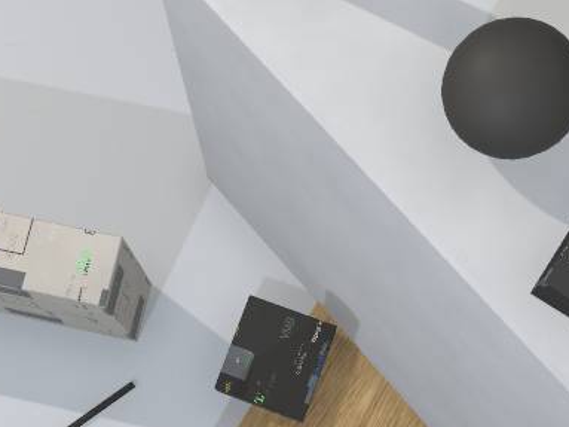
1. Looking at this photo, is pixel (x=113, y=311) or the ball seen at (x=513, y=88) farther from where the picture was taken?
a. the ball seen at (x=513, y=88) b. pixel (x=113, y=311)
b
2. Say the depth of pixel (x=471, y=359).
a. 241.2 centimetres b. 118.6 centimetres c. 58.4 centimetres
c
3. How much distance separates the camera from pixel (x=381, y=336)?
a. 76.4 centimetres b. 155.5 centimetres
a
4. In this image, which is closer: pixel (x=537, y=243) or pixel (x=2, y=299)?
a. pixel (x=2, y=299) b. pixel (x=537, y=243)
b
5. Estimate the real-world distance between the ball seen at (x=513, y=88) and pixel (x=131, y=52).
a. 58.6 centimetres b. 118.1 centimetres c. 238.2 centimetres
a
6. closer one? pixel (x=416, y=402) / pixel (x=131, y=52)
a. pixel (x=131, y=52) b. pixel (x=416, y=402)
b
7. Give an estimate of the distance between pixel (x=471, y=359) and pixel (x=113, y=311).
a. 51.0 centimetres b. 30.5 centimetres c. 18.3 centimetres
b
